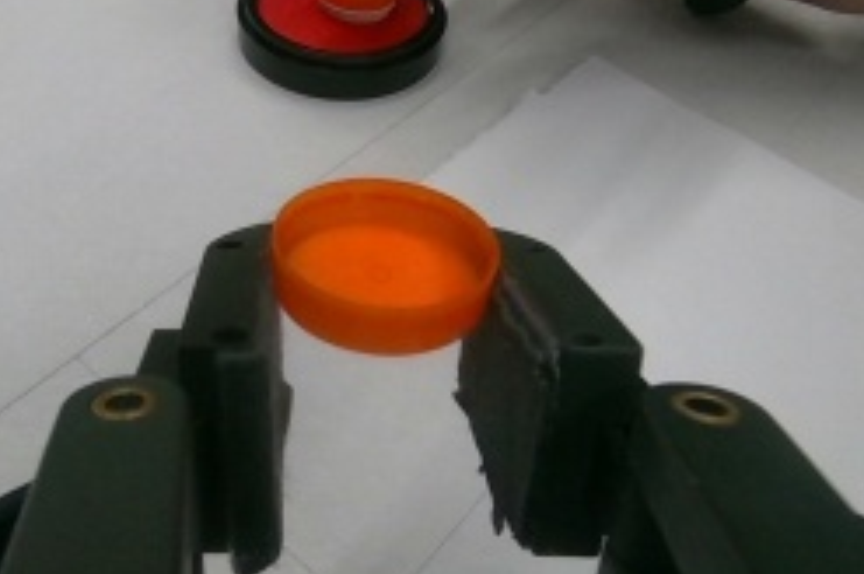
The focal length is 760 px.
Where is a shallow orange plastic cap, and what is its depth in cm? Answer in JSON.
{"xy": [386, 253], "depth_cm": 11.7}
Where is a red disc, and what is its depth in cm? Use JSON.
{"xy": [292, 12], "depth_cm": 24.5}
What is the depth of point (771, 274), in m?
0.21
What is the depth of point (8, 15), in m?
0.26
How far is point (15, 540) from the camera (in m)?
0.06
